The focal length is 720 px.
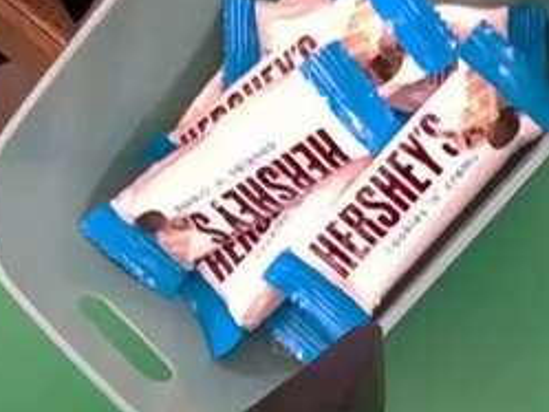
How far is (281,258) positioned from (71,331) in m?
0.056

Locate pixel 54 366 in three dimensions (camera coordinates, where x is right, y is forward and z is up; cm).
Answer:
(-7.3, 26.1, -5.5)

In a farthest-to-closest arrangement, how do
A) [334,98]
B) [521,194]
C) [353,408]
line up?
[521,194] > [334,98] > [353,408]

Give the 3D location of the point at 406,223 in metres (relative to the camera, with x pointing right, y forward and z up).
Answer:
(0.036, 0.195, -0.005)

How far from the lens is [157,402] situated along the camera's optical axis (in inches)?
7.35

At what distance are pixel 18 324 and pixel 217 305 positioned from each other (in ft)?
0.279

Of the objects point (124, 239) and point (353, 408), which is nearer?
point (353, 408)

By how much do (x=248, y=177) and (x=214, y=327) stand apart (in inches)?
1.93

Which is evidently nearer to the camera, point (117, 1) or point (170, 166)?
point (117, 1)

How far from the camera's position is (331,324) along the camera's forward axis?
205 millimetres

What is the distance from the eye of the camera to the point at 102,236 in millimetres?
217

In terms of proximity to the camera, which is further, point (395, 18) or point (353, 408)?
point (395, 18)

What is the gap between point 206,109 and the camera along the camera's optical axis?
0.213 metres

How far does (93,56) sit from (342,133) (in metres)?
0.065

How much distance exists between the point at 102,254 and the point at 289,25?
0.085 meters

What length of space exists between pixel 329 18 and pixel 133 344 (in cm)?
10.7

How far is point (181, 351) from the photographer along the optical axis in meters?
0.209

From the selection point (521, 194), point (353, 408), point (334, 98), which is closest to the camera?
point (353, 408)

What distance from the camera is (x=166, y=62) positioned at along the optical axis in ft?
0.697

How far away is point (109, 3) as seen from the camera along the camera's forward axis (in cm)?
18.6

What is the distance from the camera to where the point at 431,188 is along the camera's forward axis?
19.2cm

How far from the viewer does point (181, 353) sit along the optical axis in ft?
0.682

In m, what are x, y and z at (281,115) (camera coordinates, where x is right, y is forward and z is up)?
(0.003, 0.191, 0.023)
